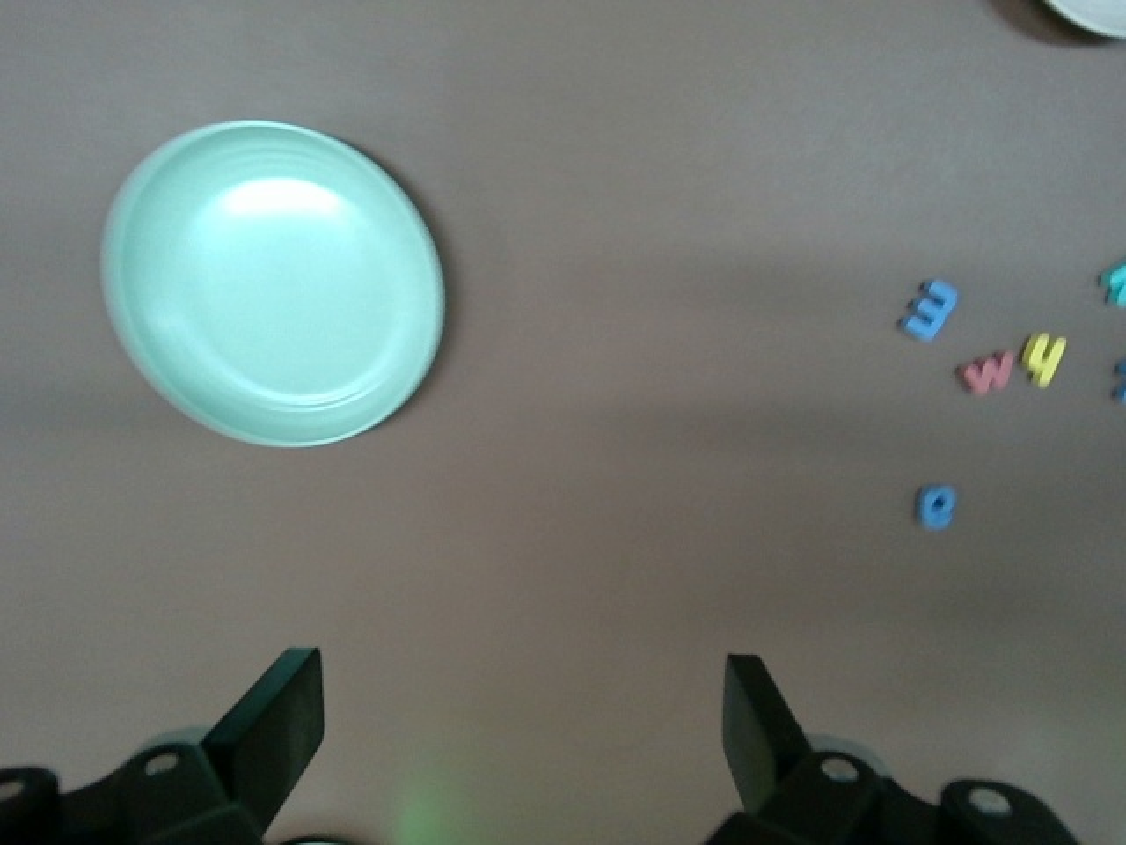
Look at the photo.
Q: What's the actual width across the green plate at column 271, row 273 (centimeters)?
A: 20.8 centimeters
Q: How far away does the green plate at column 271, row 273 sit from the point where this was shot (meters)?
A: 0.437 meters
